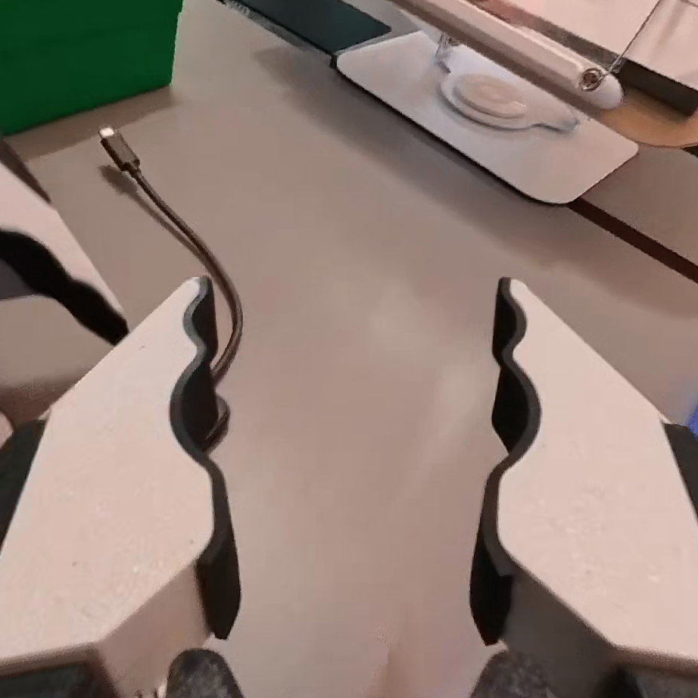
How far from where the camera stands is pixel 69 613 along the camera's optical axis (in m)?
0.065

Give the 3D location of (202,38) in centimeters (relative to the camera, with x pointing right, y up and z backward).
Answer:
(-11.4, 24.5, -47.5)

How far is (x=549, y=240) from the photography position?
1.309 ft

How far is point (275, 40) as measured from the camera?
1.642ft

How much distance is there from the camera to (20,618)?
0.065m

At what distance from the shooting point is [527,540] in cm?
7.3

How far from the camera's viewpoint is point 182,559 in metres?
0.070

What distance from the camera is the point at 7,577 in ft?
0.226

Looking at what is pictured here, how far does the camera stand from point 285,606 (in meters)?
0.224

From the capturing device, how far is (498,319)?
133 millimetres
